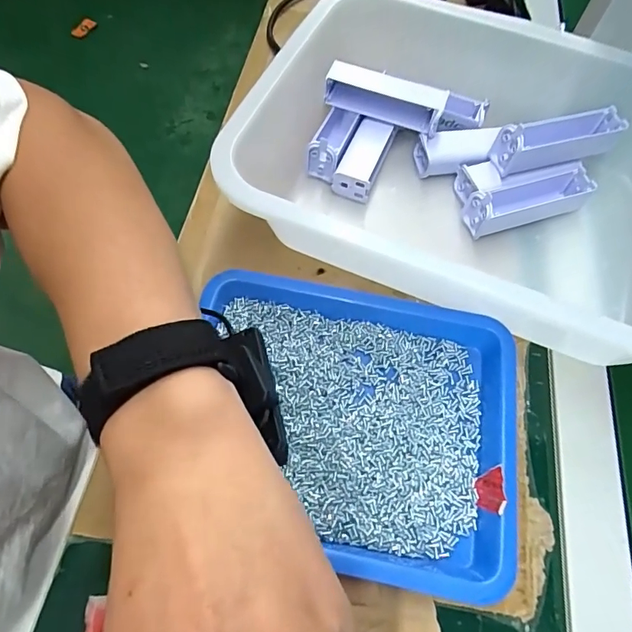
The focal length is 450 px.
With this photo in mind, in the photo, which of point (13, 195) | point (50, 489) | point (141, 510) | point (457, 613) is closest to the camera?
point (141, 510)

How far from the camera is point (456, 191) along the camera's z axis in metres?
0.398

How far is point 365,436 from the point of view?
0.969 ft

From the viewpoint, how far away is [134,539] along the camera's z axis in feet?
0.483

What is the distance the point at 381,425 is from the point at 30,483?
0.235 m

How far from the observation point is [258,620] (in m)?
0.131

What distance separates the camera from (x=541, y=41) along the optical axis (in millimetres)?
375

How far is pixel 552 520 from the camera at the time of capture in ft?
0.947

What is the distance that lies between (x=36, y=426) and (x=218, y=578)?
24.6 centimetres

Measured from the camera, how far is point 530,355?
1.112 ft

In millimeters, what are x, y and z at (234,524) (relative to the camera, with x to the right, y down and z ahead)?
(-27, 68, 147)

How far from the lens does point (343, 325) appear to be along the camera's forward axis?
33.1 cm

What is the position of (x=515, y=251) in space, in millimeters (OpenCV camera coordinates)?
(166, -54, 376)

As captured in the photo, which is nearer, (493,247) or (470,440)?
(470,440)

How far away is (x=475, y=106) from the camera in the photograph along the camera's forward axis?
40.4 centimetres

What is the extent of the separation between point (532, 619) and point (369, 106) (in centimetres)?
38.4

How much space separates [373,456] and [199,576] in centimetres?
16.8

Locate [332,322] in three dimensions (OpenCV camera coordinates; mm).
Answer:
(12, 5, 333)

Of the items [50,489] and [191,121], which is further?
[191,121]

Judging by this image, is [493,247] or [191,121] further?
[191,121]

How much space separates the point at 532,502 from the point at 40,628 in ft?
0.980

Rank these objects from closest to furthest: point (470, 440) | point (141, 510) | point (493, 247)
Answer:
point (141, 510), point (470, 440), point (493, 247)

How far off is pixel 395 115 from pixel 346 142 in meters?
0.047
